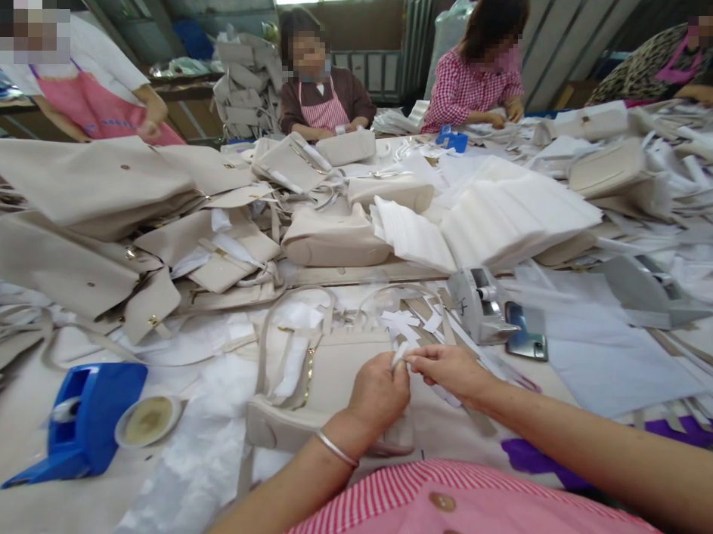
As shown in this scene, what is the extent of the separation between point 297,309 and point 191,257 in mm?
314

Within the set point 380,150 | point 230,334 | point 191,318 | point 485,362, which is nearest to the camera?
point 485,362

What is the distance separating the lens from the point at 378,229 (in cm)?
57.4

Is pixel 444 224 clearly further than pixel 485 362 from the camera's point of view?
Yes

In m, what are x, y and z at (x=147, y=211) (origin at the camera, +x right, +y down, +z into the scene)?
(-0.457, -0.163, 0.516)

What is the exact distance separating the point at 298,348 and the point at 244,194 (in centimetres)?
52.0

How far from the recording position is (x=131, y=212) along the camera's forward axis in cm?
49.9

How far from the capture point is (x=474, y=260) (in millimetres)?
577

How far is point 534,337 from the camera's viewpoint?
0.509 metres

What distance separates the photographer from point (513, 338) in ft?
1.627

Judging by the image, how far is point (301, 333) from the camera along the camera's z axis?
0.513 meters

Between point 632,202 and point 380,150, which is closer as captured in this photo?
point 632,202

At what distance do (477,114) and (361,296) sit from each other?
4.436 ft

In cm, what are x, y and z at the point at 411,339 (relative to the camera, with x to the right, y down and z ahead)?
(12.1, 21.1, 51.2)

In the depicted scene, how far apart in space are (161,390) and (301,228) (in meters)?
0.541

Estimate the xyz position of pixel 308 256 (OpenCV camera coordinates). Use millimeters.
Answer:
(-124, -37, 607)

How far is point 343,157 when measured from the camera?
1085mm

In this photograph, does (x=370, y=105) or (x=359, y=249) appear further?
(x=370, y=105)

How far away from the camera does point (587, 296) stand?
57.1 centimetres

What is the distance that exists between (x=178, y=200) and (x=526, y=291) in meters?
0.896

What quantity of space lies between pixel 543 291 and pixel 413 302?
335 millimetres

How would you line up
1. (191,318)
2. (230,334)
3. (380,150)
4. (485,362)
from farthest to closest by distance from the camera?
(380,150) > (191,318) > (230,334) > (485,362)

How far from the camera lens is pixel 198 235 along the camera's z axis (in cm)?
59.3
